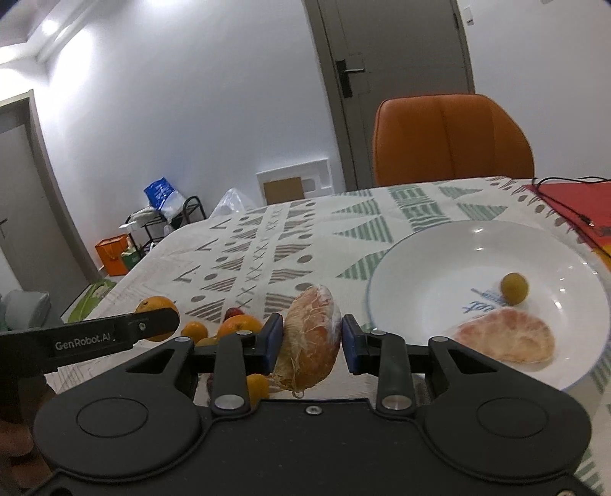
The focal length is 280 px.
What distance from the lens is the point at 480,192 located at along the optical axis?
0.398m

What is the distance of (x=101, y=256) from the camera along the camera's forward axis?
6.825 feet

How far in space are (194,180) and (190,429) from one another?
1996mm

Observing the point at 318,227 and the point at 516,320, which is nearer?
the point at 516,320

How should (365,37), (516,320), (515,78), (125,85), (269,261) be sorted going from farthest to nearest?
(125,85), (365,37), (515,78), (269,261), (516,320)

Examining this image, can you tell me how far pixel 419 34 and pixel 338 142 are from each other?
0.844 metres

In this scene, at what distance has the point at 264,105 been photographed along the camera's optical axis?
151.3 centimetres

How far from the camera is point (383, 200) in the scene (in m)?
0.442

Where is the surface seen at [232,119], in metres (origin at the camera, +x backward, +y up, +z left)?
(-1.570, 0.815, 0.500)

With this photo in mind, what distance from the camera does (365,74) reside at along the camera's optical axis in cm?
136.1

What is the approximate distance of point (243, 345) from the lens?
0.091 m

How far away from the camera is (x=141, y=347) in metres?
0.253

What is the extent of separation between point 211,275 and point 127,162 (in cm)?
202.8

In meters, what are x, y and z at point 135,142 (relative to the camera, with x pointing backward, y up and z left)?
(-1.676, 0.796, 1.307)

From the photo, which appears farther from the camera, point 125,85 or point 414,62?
point 125,85

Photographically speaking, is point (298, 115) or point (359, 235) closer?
point (359, 235)

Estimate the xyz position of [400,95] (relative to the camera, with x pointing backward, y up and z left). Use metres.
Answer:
(-1.396, 0.886, -0.490)

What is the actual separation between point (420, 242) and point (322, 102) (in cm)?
148.2

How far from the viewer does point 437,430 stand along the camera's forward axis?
0.045 metres

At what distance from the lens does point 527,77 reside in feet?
2.461

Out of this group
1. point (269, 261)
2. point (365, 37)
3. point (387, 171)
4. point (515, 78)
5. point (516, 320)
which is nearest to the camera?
point (516, 320)

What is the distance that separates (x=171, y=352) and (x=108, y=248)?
8.511ft

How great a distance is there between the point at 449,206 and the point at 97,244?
9.091ft
